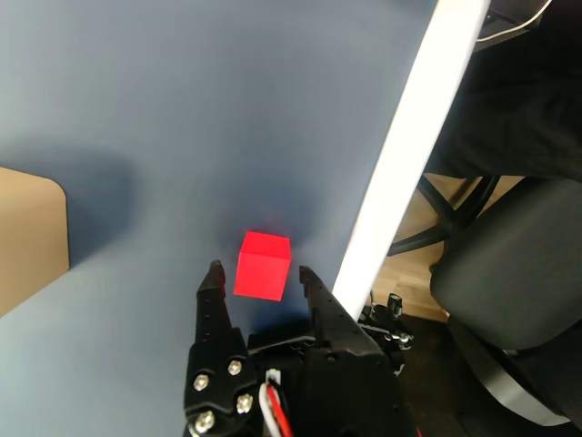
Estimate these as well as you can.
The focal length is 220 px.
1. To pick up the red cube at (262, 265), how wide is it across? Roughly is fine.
3 cm
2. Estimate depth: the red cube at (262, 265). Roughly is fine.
14 cm
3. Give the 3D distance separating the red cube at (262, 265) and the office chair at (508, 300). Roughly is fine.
49 cm
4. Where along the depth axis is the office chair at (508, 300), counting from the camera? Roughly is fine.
39 cm
